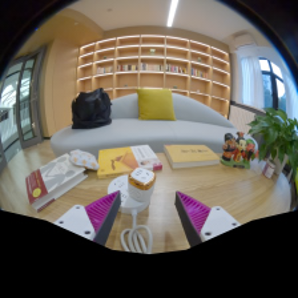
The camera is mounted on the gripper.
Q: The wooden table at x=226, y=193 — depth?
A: 0.258 meters
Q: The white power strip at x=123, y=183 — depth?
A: 0.264 meters
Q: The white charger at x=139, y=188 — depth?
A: 0.194 meters
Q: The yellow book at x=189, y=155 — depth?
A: 0.408 meters
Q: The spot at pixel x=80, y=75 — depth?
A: 2.033 meters
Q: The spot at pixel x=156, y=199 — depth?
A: 0.259 meters
